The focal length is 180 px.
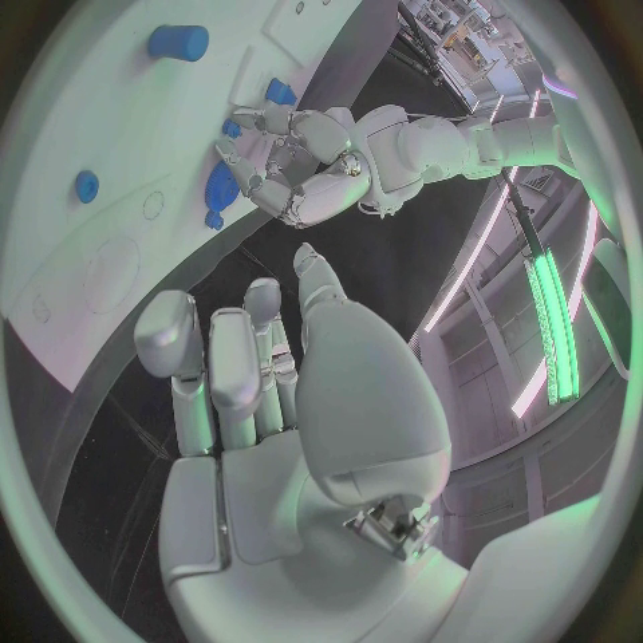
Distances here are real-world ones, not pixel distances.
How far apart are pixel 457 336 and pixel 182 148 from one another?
10.381ft

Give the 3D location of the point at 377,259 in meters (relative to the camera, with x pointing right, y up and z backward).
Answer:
(0.369, 0.293, -1.015)

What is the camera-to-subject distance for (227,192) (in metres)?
0.188

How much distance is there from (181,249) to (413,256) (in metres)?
1.115

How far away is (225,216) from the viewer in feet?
0.841

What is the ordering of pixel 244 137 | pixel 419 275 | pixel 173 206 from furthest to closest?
pixel 419 275 → pixel 244 137 → pixel 173 206

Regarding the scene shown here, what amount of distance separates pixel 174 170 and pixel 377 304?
47.07 inches

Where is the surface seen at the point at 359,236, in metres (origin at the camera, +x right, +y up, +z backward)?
(0.252, 0.381, -0.960)

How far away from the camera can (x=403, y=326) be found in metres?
1.240

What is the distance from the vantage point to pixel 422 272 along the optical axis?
1.009m

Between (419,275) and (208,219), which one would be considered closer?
(208,219)

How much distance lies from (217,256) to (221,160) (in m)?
0.174

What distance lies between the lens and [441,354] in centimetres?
213.5

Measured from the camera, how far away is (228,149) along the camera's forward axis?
0.140 m

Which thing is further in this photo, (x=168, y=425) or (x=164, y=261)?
(x=168, y=425)

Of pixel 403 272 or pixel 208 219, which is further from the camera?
pixel 403 272

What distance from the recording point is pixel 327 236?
980 millimetres

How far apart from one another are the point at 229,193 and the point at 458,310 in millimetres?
3102

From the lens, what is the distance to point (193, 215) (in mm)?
176

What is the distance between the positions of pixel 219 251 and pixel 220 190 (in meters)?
0.145

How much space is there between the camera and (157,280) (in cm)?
16.6

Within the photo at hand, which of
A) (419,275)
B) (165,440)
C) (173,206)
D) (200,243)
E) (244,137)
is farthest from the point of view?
(419,275)

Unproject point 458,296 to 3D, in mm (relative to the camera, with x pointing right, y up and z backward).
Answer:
(2206, 293, -2246)
